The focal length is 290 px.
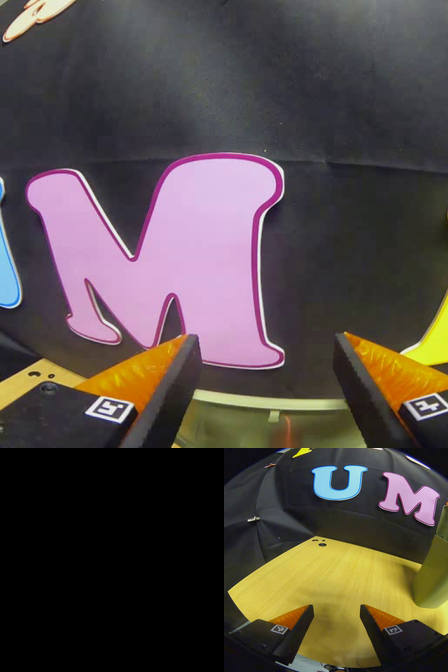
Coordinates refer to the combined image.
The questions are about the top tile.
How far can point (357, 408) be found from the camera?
8.2 centimetres

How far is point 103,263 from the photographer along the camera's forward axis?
32.3 cm

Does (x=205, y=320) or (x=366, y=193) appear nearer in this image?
(x=366, y=193)

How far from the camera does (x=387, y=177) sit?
21.8cm

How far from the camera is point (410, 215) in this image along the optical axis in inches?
8.70

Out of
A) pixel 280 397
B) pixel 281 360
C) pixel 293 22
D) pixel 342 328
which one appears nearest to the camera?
pixel 293 22

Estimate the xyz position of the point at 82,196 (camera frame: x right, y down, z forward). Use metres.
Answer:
(-0.171, -0.036, 0.302)

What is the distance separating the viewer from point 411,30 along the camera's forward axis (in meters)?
0.164

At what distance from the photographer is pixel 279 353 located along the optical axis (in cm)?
30.6

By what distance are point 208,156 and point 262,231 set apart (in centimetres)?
9.5

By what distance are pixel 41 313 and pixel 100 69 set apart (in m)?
0.474

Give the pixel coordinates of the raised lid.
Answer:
(265, 430)

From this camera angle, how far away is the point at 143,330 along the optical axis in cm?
34.8

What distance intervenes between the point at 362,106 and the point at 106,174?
0.895 ft

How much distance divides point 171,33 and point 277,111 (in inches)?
6.35

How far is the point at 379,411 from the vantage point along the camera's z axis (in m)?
0.062

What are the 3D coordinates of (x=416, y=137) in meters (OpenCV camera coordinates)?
(0.173, -0.091, 0.200)

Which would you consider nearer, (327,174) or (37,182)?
(327,174)
